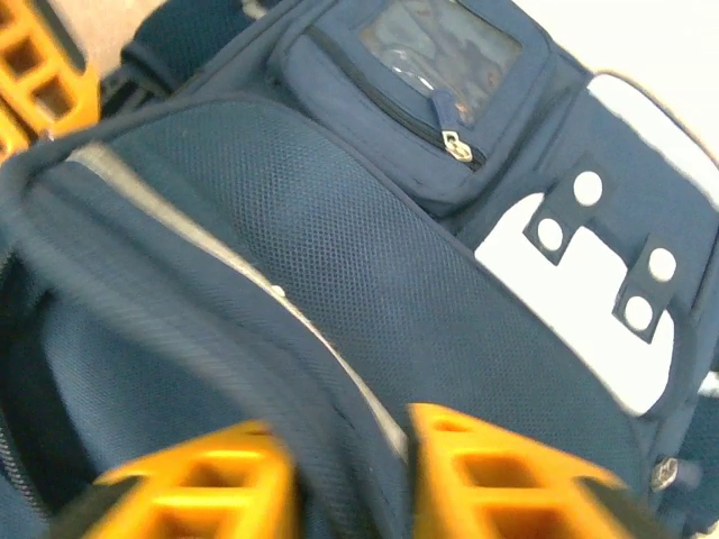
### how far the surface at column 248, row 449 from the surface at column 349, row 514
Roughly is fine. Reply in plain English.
Around 19mm.

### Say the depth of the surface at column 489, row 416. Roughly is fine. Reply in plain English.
The depth is 168mm.

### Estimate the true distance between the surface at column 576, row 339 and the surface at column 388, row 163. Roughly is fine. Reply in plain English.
Approximately 119mm.

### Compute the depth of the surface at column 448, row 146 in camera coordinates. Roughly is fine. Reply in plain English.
About 217mm from the camera.

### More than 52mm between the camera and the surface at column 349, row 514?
Yep

